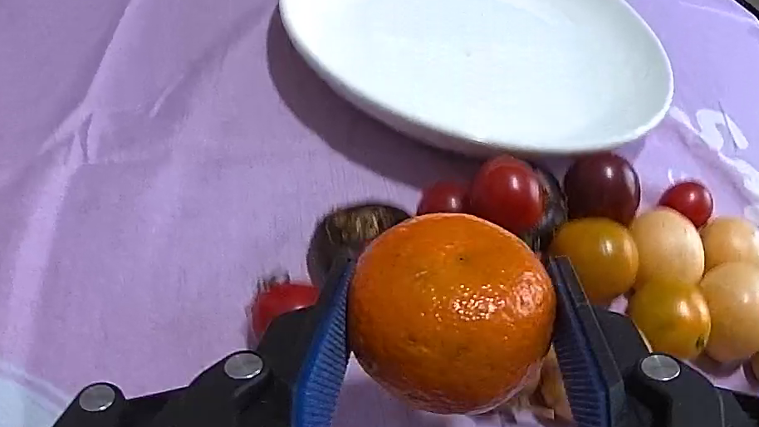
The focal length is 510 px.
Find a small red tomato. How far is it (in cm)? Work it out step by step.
Pixel: (504, 190)
Edge pixels: (474, 176), (544, 209)
Span in pixels = √((544 − 474)² + (209 − 176)²) = 77 px
True span ≈ 3.0 cm
Distance = focal length × true span ÷ span in pixels = 510 × 3.0 ÷ 77 = 19.9 cm
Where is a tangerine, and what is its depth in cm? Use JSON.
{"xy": [449, 314], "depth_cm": 8.5}
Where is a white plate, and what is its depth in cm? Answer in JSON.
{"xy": [477, 44], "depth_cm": 32.6}
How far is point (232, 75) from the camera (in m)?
0.264
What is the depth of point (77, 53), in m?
0.245
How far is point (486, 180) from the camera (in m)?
0.193
